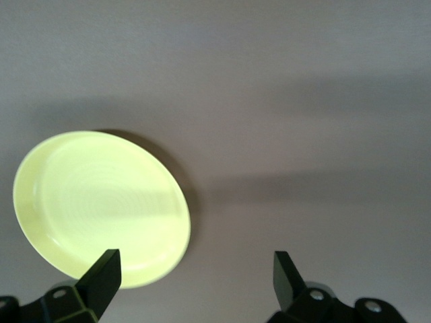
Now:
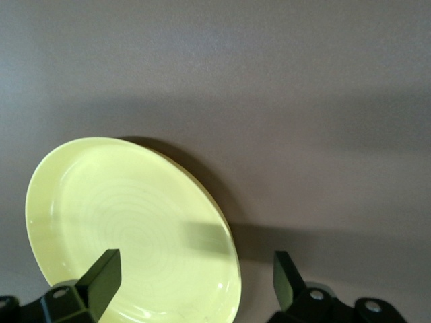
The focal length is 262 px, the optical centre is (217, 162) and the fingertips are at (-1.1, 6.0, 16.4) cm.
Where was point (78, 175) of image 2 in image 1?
[57, 164]
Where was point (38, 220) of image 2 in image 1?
[25, 206]
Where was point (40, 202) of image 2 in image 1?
[25, 192]
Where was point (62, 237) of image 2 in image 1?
[46, 216]
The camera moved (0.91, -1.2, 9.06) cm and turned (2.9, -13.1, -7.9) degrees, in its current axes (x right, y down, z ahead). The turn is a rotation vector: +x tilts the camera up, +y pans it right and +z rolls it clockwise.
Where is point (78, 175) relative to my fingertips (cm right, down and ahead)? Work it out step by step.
Same point in image 1: (57, 164)
Lens distortion: small
With the camera's turn undone = (57, 164) rotated by (-2.9, 13.1, 7.9) degrees = (130, 160)
Disparity in x = 130 - 78 = 52 px
Pixels from centre = 130 - 217 = -87 px
Depth = (focal length * move right - pixels from centre * move ahead) / disparity = (262 * 0.91 - (-87) * 9.06) / 52 = (238.42 - (-788.22)) / 52 = 1026.64 / 52 = 19.7 cm
Right of the camera = (x - centre x) * depth / focal length = (78 - 217) * 19.7 / 262 = -10.5 cm
Down from the camera = (y - centre y) * depth / focal length = (175 - 162) * 19.7 / 262 = 1.0 cm
From the fingertips = (right, down, depth) - fingertips = (-10.5, 1.0, 19.7) - (-1.1, 6.0, 16.4) = (-9.4, -5.0, 3.3) cm
If I closed now, would that point be between the fingertips? no
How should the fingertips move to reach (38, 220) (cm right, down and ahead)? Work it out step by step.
Same point in image 1: (25, 206)
Lens distortion: small
With the camera's turn undone = (25, 206) rotated by (-2.9, 13.1, 7.9) degrees = (100, 193)
Disparity in x = 100 - 38 = 62 px
Pixels from centre = 100 - 217 = -117 px
Depth = (focal length * move right - pixels from centre * move ahead) / disparity = (262 * 0.91 - (-117) * 9.06) / 62 = (238.42 - (-1060.02)) / 62 = 1298.44 / 62 = 20.9 cm
Right of the camera: about -14.4 cm
Down from the camera: about 4.7 cm
From the fingertips = (right, down, depth) - fingertips = (-14.4, 4.7, 20.9) - (-1.1, 6.0, 16.4) = (-13.3, -1.3, 4.5) cm
If I closed now, would that point be between the fingertips? no
